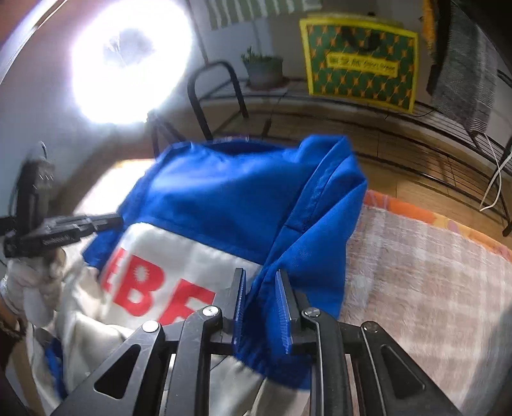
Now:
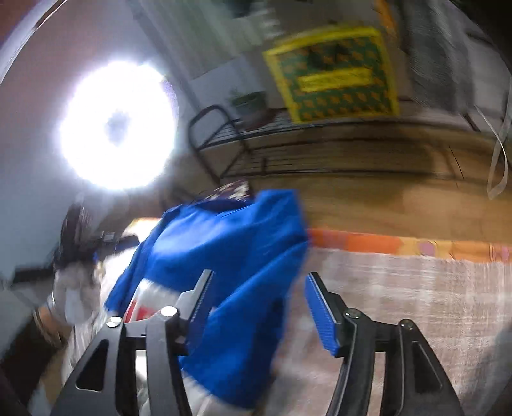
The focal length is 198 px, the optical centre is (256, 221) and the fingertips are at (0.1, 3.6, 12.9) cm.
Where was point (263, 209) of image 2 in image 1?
[310, 150]
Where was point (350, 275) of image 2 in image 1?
[396, 236]
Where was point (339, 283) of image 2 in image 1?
[387, 241]
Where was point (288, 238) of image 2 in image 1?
[350, 180]
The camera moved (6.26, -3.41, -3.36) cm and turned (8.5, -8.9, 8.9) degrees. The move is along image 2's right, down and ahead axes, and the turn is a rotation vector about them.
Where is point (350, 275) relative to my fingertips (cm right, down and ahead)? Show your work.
Same point in image 1: (396, 236)
Lens distortion: too large to triangulate
Depth by eye: about 14.5 cm
Right of the camera: about 7.7 cm
Down from the camera: about 4.5 cm
From the fingertips = (right, down, depth) - fingertips = (7.7, 4.5, 14.5) - (0.1, 3.6, 12.9) = (7.6, 0.9, 1.6) cm
Is that point where the fingertips would close? no
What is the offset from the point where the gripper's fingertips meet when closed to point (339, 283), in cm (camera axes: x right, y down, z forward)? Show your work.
Same point in image 1: (387, 241)
Lens distortion: too large to triangulate
Depth by eye: about 14.5 cm
Right of the camera: about 6.7 cm
Down from the camera: about 5.1 cm
From the fingertips = (right, down, depth) - fingertips = (6.7, 5.1, 14.5) - (0.1, 3.6, 12.9) = (6.6, 1.5, 1.6) cm
Is that point where the fingertips would close? no
